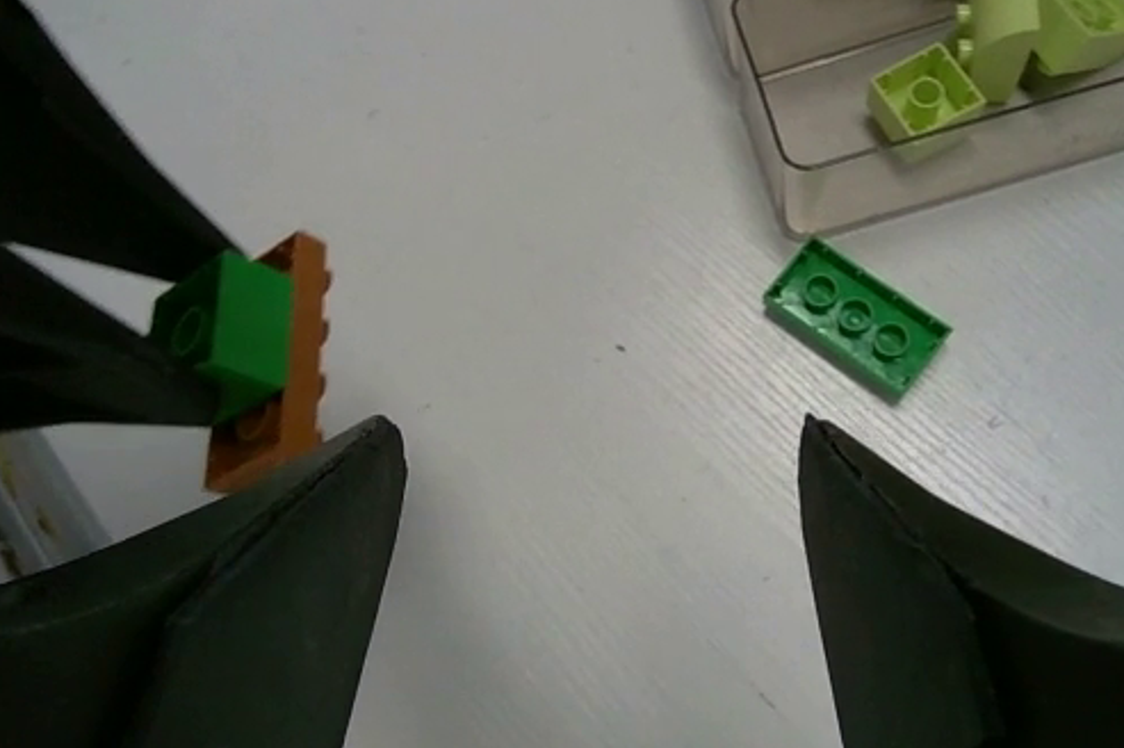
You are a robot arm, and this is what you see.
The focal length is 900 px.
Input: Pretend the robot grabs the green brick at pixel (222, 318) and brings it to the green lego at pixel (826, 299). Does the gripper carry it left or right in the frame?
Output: Right.
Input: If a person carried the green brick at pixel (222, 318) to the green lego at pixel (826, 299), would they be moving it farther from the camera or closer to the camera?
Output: Farther.
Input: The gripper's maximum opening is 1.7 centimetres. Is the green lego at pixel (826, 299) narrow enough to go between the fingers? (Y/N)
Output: N.
